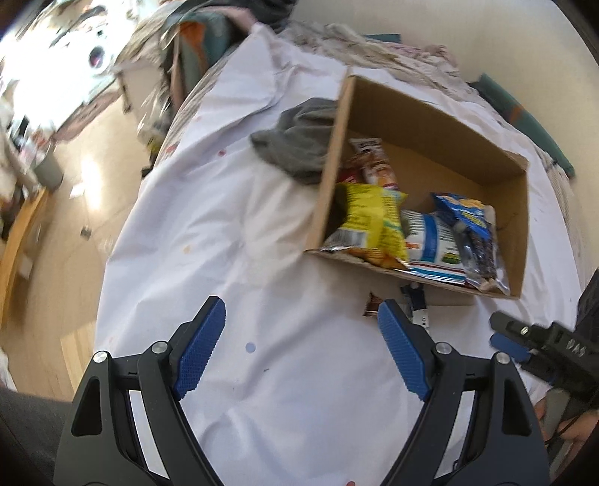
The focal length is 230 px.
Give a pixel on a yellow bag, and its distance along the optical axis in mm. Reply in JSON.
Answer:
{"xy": [369, 221], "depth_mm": 192}

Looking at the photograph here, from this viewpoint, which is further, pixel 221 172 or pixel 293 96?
pixel 293 96

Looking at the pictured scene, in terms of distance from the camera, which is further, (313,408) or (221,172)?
(221,172)

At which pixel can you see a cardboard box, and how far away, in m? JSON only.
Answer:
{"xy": [431, 123], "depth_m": 0.215}

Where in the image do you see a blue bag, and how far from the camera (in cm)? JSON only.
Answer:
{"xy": [466, 213], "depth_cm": 19.1}

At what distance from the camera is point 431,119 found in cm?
20.7

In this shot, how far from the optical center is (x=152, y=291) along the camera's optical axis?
20.3 centimetres

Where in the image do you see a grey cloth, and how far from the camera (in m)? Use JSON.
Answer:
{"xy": [300, 146], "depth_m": 0.308}

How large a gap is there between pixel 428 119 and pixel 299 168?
174 millimetres

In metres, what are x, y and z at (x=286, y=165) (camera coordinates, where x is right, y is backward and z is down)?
(-0.019, -0.290, -0.097)

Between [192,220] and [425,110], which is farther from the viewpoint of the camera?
[192,220]

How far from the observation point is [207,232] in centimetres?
25.3

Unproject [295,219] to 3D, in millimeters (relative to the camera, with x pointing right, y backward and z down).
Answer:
(-6, -278, -25)

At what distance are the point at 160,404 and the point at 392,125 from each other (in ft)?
1.043

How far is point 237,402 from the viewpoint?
0.560 ft

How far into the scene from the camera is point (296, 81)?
0.428 meters

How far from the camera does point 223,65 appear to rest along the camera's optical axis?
0.356 meters

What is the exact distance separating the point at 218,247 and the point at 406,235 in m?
0.200

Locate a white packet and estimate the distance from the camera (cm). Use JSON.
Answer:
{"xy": [419, 312], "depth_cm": 22.3}

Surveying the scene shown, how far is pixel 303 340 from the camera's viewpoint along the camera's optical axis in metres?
0.212

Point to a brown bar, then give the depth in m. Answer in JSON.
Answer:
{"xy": [373, 305], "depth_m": 0.227}

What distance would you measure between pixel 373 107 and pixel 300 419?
337mm

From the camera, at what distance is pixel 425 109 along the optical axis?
0.196 metres
